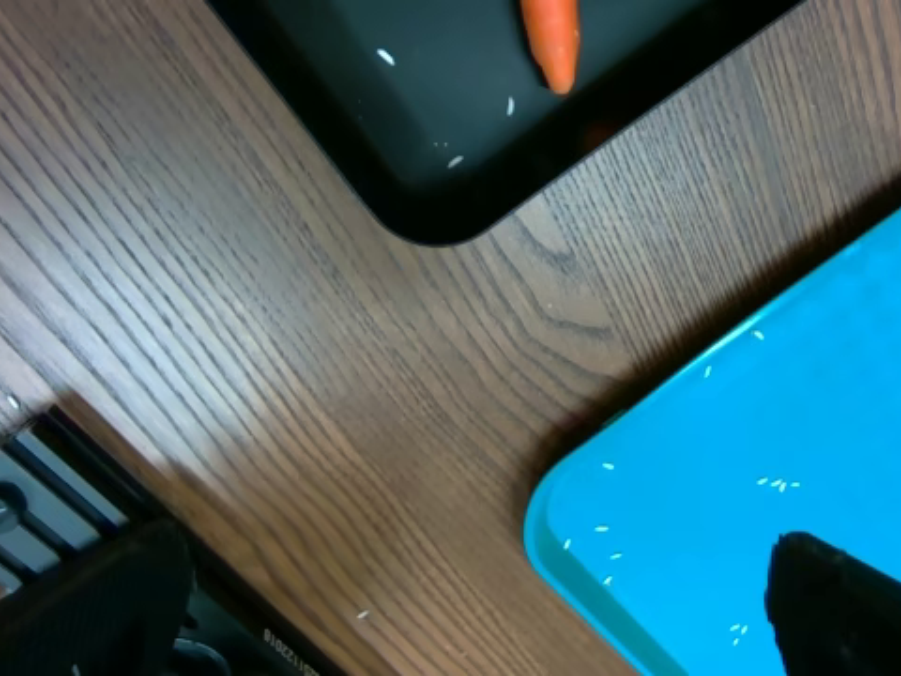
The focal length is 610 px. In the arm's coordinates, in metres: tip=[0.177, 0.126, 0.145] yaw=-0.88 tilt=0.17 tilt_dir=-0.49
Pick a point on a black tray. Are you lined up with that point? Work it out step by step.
Black tray: at (406, 115)
Going straight down, the gripper lands at: (417, 273)
Gap right in the picture ≈ -0.002 m
Gap up in the picture ≈ 0.059 m
Picture right, in the arm's axes = (cos(yaw), sin(yaw)) = (cos(-0.88), sin(-0.88)) = (0.637, -0.771)
Picture up, in the arm's axes = (-sin(yaw), cos(yaw)) = (0.771, 0.637)
Move = gap right × picture right + gap up × picture up = -0.002 × (0.637, -0.771) + 0.059 × (0.771, 0.637) = (0.044, 0.039) m
New position = tip + move = (0.177, 0.126) + (0.044, 0.039) = (0.221, 0.165) m
Distance to move = √(0.044² + 0.039²) = 0.059 m
Lined up (within 0.02 m)? 0.059 ≥ 0.02, so no
